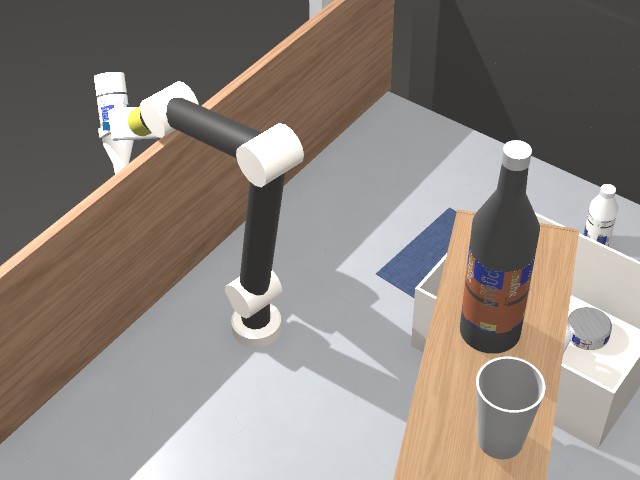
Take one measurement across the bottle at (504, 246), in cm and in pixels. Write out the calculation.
Physical size: about 7.4 cm
Endpoints: (470, 240), (535, 252)
Size in pixels = sqrt((535 - 470)^2 + (252 - 240)^2) = 66 px
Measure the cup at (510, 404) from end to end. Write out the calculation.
Physical size: about 11.8 cm
Endpoints: (510, 357), (510, 457)
Size in pixels = 457 - 357 = 100 px
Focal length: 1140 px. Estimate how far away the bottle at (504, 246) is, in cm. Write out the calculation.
Depth = focal length * physical size / size in pixels = 1140 * 7.4 / 66 = 127.8 cm
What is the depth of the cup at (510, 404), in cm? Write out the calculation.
Depth = focal length * physical size / size in pixels = 1140 * 11.8 / 100 = 134.5 cm
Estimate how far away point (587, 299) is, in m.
2.262
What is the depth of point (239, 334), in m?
2.192
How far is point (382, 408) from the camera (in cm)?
210.7
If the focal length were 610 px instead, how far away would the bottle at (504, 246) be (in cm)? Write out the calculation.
Depth = focal length * physical size / size in pixels = 610 * 7.4 / 66 = 68.4 cm
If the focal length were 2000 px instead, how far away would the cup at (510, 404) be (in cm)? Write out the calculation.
Depth = focal length * physical size / size in pixels = 2000 * 11.8 / 100 = 236.0 cm
